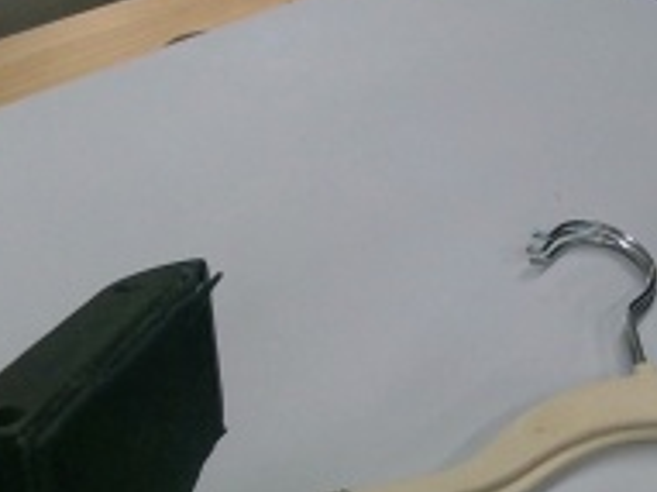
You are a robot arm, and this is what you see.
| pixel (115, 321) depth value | 8.3 cm |
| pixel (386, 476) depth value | 24.2 cm |
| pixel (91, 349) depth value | 7.7 cm |
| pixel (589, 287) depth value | 29.6 cm |
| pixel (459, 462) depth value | 24.5 cm |
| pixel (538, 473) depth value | 23.6 cm |
